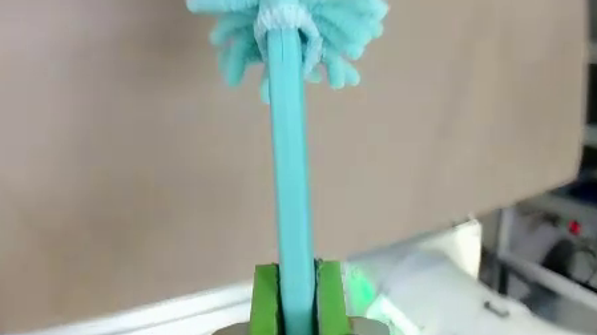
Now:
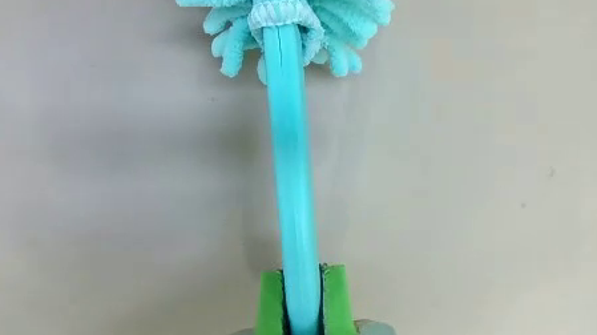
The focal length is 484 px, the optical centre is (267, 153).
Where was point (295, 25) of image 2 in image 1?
moved
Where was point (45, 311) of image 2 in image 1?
[98, 4]
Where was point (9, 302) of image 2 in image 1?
[73, 2]
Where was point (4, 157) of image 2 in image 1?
out of view
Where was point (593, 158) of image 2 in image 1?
out of view
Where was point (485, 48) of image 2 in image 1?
out of view
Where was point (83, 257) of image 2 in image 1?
out of view
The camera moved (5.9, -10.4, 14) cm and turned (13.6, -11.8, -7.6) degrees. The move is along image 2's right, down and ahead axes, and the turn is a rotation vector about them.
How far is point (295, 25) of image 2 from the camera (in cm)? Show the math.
Same point in image 1: it moved, so can't triangulate
Depth by eye ≈ 12.6 cm
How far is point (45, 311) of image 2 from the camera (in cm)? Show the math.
Same point in image 1: (98, 4)
Lens distortion: too large to triangulate
Depth by eye ≈ 19.0 cm
